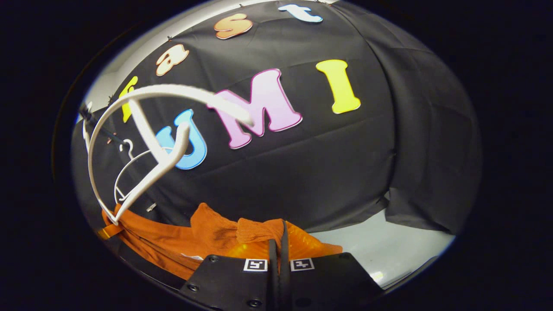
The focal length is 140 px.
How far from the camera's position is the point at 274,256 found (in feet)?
0.23

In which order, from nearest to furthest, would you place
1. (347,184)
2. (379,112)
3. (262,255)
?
(262,255) → (379,112) → (347,184)

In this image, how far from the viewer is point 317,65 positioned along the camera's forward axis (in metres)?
0.46

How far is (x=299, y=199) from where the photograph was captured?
775 millimetres

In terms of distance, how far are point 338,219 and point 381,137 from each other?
75.4 centimetres

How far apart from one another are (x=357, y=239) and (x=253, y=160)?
1150mm

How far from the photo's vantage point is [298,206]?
79.8 centimetres

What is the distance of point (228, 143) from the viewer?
603mm

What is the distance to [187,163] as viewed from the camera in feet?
2.06

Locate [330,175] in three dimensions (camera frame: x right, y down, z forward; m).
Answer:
(0.292, 0.103, 0.716)

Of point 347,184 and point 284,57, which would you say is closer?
point 284,57

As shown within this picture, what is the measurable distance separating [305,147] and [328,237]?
1.00m

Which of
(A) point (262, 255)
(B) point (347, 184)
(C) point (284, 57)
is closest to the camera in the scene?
(A) point (262, 255)

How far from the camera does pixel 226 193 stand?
721 millimetres

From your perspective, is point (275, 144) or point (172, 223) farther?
point (172, 223)

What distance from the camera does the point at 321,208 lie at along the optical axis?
83.0 cm

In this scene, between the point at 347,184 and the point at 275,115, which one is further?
the point at 347,184

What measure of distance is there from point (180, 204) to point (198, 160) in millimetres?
467

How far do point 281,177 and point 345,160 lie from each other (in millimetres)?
360

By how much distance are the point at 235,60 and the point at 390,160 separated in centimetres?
111.4

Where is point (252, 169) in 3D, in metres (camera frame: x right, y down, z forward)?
(-0.121, 0.060, 0.668)

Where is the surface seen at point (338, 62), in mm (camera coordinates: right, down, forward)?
(290, -517, 452)

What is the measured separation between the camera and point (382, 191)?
2.766 ft
